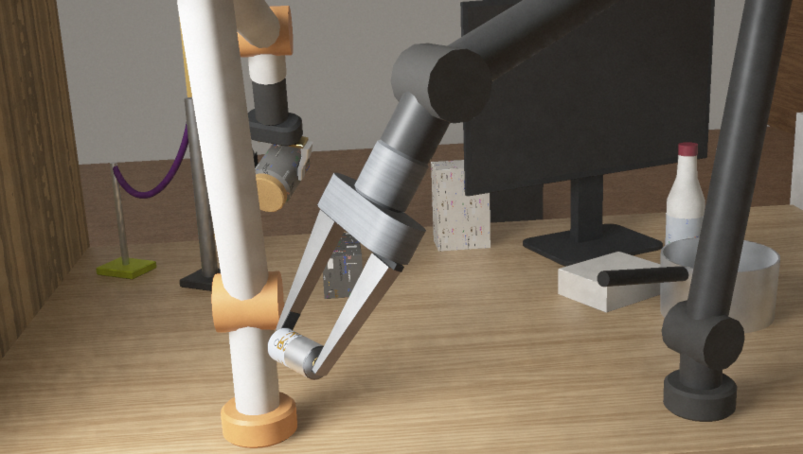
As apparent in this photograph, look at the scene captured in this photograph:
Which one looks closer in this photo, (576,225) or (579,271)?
(579,271)

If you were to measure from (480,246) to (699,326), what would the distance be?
2.404 feet

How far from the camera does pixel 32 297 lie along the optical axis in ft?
5.191

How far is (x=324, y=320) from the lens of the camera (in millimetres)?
1521

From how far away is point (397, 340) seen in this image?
1433 mm

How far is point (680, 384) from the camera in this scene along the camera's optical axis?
46.34 inches

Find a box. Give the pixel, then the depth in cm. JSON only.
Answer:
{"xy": [605, 298], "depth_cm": 149.7}

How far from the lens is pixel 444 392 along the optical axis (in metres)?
1.262

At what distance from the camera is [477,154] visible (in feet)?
5.465

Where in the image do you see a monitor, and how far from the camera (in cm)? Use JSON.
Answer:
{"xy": [594, 113], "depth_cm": 174.8}

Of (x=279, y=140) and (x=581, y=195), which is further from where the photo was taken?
(x=581, y=195)

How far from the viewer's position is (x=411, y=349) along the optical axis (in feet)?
4.586

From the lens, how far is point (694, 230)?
1575 millimetres

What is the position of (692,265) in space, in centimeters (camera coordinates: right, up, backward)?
(46.1, -6.1, -154.4)

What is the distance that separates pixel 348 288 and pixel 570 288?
0.360 meters

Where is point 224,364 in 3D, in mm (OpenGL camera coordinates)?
(-249, -194, -1373)

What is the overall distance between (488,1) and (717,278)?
68.0 cm

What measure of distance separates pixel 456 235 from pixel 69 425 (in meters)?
0.833

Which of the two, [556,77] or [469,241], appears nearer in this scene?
[556,77]
